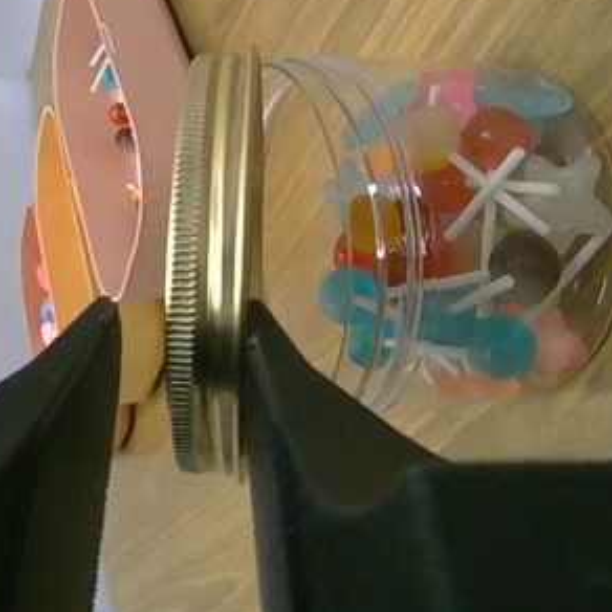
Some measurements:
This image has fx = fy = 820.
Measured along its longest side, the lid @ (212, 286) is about 7.3 cm.
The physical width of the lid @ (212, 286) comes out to 1.4 cm.
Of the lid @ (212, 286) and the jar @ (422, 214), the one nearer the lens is the lid.
